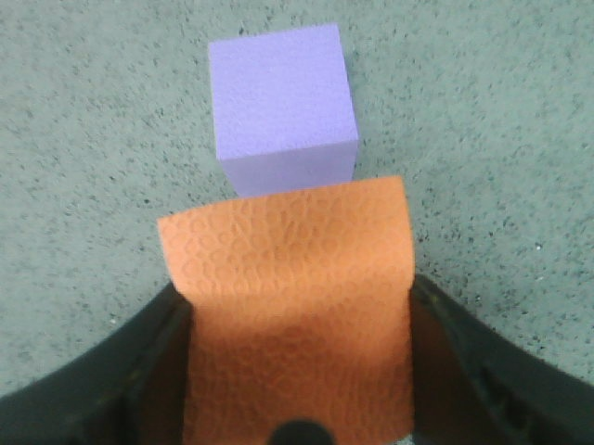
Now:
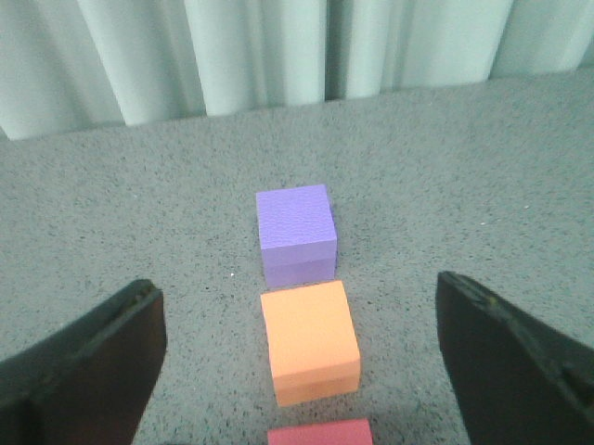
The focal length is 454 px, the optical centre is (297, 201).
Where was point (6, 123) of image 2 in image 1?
out of view
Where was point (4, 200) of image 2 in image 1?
out of view
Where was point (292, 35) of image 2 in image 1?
out of view
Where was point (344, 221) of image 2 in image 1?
[371, 83]
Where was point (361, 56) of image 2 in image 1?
out of view
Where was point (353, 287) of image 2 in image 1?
hidden
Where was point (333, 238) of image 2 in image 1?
[350, 135]
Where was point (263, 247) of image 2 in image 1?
[221, 155]
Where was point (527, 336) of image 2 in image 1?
on the gripper
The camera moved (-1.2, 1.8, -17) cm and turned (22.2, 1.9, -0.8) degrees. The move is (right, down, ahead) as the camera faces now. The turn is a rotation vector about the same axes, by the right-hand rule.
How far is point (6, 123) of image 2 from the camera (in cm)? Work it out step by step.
Match in image 1: out of view, so can't triangulate
Depth by eye: about 51.6 cm
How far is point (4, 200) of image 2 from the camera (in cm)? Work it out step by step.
Match in image 1: out of view, so can't triangulate
Depth by eye: about 47.6 cm
